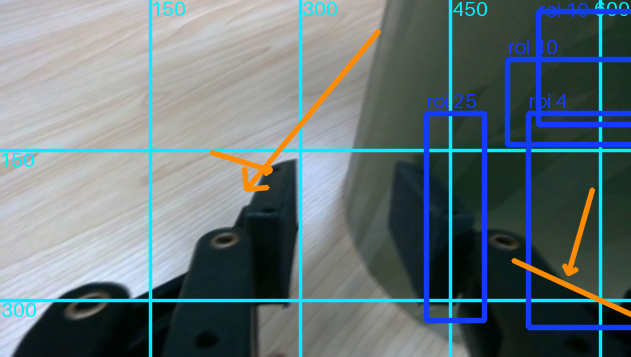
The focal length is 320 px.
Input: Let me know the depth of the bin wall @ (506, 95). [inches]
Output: 3.3 in
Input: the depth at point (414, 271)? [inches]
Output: 3.4 in
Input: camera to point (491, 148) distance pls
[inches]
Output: 3.7 in
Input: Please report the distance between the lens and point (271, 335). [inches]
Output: 5.9 in
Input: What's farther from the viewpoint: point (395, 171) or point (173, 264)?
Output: point (173, 264)
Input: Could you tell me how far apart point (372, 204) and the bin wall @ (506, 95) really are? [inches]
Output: 2.9 in
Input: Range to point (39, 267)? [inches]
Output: 6.0 in
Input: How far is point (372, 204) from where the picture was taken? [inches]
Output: 5.7 in
